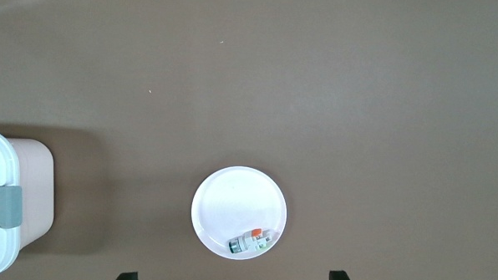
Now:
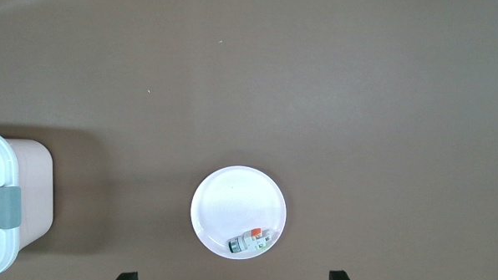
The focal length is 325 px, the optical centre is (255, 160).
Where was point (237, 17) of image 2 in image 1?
[239, 18]
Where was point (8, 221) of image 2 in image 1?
[9, 220]
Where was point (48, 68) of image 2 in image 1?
[50, 67]
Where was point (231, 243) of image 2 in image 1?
[232, 243]
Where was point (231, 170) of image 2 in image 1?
[231, 171]
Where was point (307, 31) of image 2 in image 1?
[309, 32]
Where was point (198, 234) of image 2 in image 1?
[199, 234]
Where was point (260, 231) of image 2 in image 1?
[260, 231]
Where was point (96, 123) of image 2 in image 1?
[97, 123]
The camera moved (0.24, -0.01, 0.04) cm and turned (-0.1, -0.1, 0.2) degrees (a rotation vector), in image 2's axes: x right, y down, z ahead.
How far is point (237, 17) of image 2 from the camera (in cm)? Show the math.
Match in image 1: (239, 18)
Lens distortion: small
Corrected for the turn = (239, 18) rotated by (0.1, 0.1, -0.2) degrees = (239, 17)
Disparity in x = 239 - 237 = 2 px, too small to triangulate
Depth ≈ 60.7 cm
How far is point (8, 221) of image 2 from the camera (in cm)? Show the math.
Match in image 1: (9, 220)
Lens distortion: small
Corrected for the turn = (9, 220) rotated by (0.1, 0.1, -0.2) degrees = (10, 220)
Disparity in x = 10 - 8 = 2 px, too small to triangulate
Depth ≈ 48.7 cm
